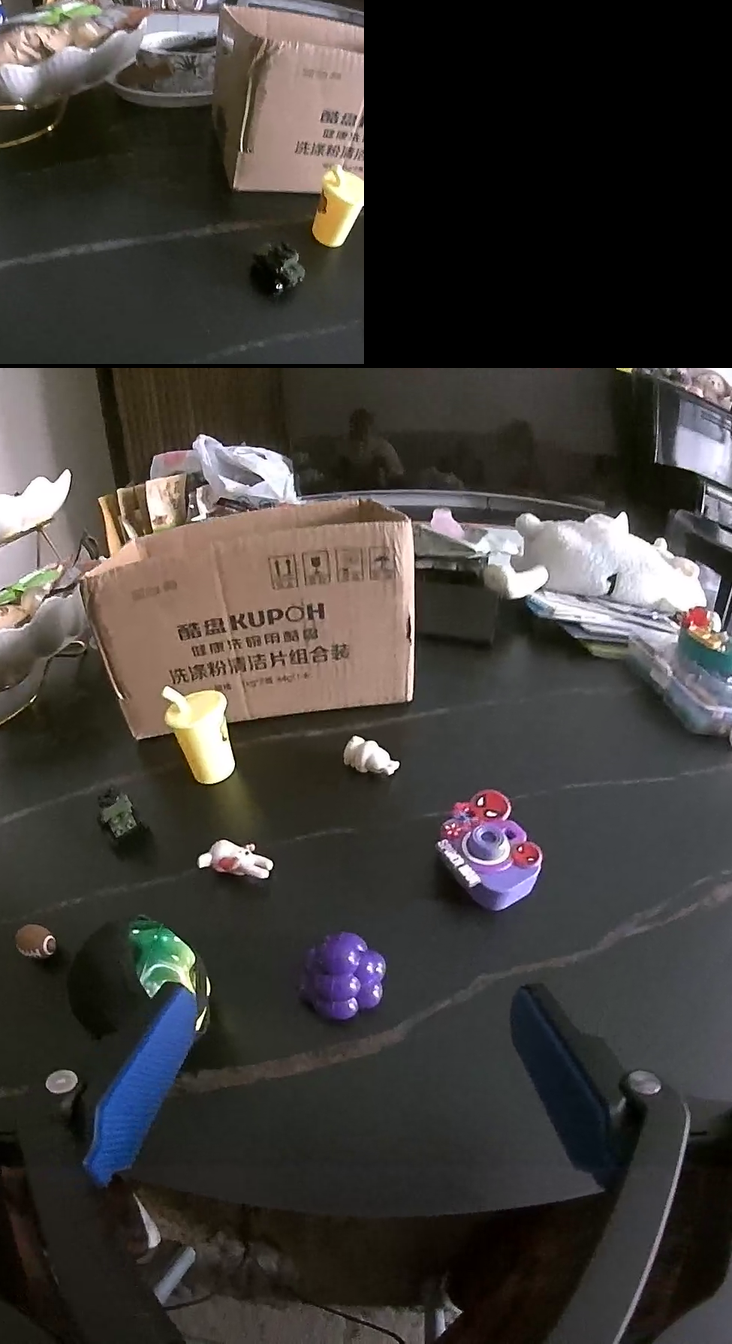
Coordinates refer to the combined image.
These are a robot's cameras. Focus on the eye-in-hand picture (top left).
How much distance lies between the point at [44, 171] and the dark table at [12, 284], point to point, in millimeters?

Just about 154 mm.

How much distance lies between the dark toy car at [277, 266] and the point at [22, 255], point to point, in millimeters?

Just about 199 mm.

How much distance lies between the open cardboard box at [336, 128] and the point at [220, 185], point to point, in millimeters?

Just about 123 mm.

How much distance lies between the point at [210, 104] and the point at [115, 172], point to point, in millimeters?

Just about 201 mm.

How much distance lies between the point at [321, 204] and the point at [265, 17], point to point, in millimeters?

Just about 224 mm.

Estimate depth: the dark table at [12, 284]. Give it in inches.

Close to 10.1 in.

